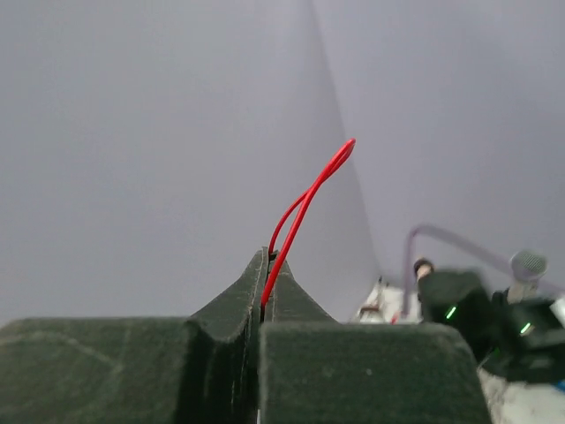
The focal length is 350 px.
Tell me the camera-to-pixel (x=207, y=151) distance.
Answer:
614 mm
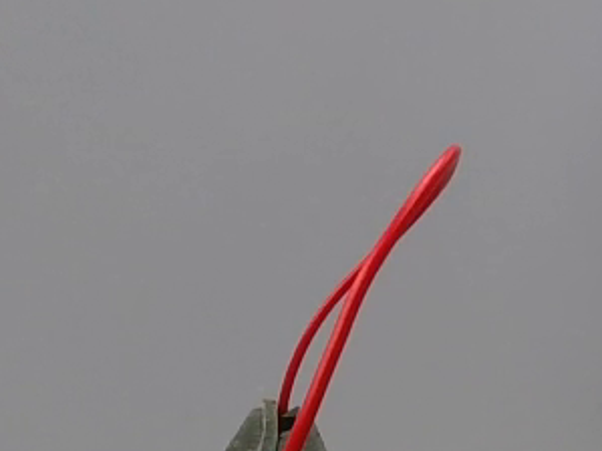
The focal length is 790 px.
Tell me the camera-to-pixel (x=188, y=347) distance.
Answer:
524 mm
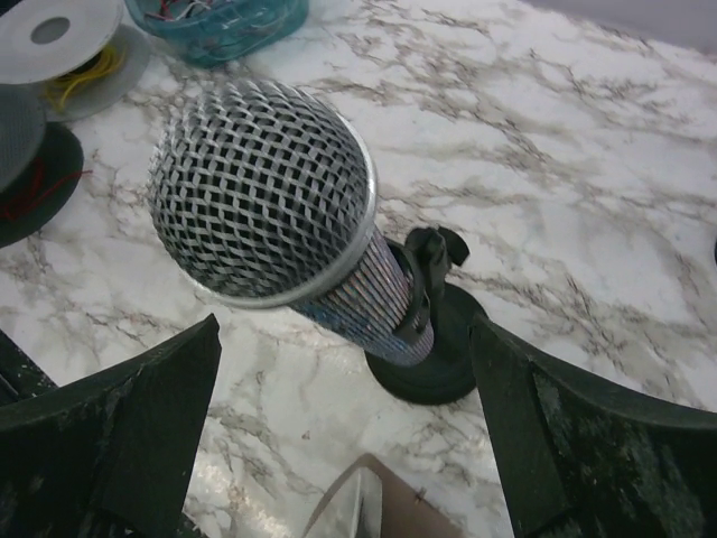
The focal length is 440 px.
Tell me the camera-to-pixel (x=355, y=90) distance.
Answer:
549 mm
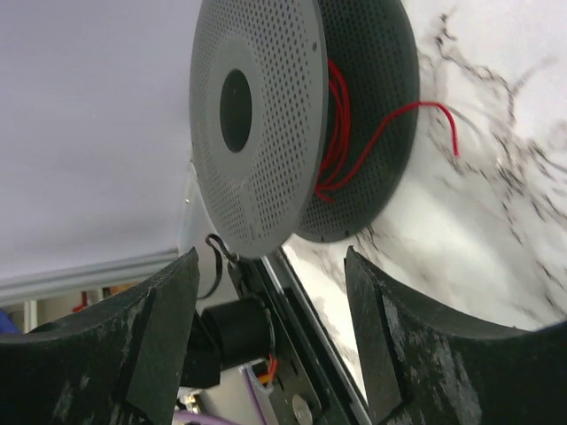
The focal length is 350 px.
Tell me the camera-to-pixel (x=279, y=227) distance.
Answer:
198 mm
